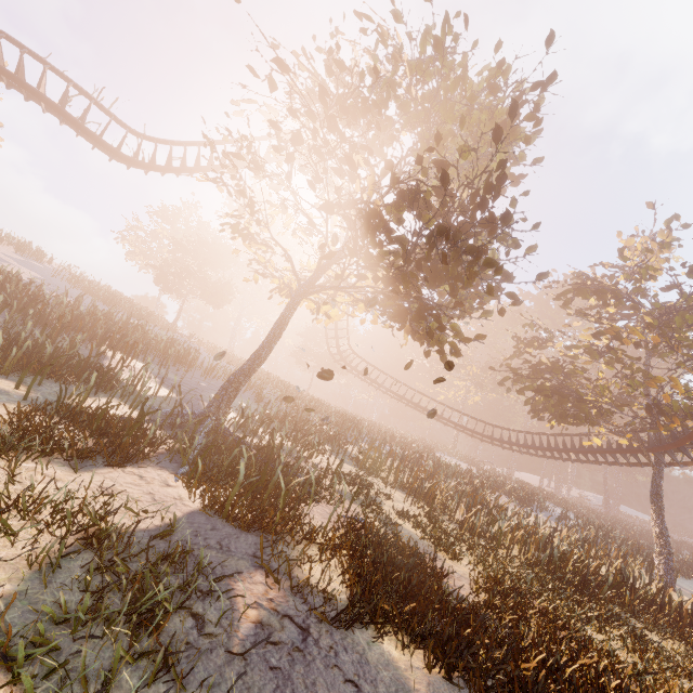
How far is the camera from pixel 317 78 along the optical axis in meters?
11.0

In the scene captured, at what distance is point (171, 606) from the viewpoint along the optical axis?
3.40 m

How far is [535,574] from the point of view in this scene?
10500 millimetres

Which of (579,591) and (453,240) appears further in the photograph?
(579,591)

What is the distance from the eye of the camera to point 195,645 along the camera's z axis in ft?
10.9

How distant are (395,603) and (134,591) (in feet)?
11.8

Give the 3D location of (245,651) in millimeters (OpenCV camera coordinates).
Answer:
(-989, 2978, 3385)

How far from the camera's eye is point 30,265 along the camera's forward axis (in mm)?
28406

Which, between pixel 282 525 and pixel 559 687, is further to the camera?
pixel 282 525

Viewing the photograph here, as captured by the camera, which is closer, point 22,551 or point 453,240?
point 22,551

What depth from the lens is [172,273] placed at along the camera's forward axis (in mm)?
36750

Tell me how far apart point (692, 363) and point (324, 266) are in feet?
75.2

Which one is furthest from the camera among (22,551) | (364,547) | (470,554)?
(470,554)

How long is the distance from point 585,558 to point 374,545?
11.1 meters

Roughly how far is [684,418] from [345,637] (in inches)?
908

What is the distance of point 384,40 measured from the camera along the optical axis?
10586 millimetres

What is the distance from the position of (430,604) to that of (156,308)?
53.5 metres

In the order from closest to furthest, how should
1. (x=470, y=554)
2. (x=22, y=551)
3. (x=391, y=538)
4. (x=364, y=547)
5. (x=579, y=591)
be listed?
1. (x=22, y=551)
2. (x=364, y=547)
3. (x=391, y=538)
4. (x=470, y=554)
5. (x=579, y=591)

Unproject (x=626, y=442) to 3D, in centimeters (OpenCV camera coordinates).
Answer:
(1657, 567, 2052)

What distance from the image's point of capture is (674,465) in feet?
64.8

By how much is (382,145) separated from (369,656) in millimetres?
11428

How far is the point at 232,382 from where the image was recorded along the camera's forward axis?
10695 mm

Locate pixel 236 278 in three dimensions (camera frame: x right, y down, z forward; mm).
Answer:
(-17098, -10529, 53906)
